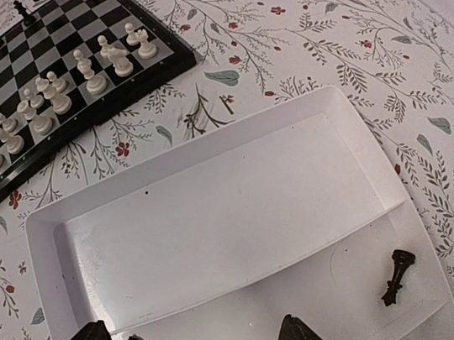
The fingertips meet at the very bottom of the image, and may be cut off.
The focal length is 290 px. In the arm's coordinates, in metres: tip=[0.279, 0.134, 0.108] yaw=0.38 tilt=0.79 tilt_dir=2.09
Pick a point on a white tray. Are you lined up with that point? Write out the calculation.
White tray: at (213, 208)
Where the gripper would land, going straight down: (213, 311)
Gap right in the image ≈ 0.003 m
Gap up in the image ≈ 0.075 m
Image right, in the arm's axes = (cos(yaw), sin(yaw)) = (cos(0.38), sin(0.38)) = (0.929, 0.371)
Image up, in the arm's axes = (-sin(yaw), cos(yaw)) = (-0.371, 0.929)
Move = gap right × image right + gap up × image up = 0.003 × (0.929, 0.371) + 0.075 × (-0.371, 0.929) = (-0.025, 0.071) m
New position = tip + move = (0.279, 0.134) + (-0.025, 0.071) = (0.254, 0.205) m
Length of the move = √((-0.025)² + 0.071²) = 0.075 m
Lined up (within 0.02 m)? 0.075 ≥ 0.02, so no
